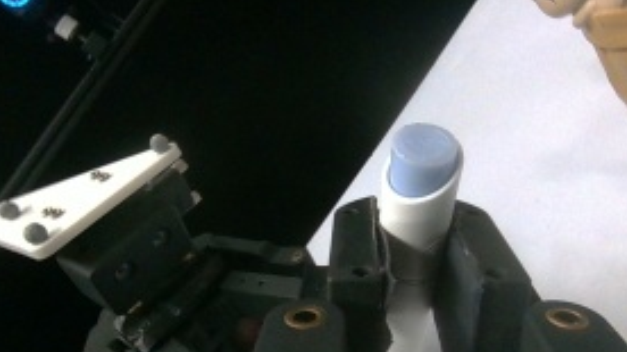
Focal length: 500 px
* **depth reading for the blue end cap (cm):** 8.1
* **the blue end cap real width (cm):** 1.2
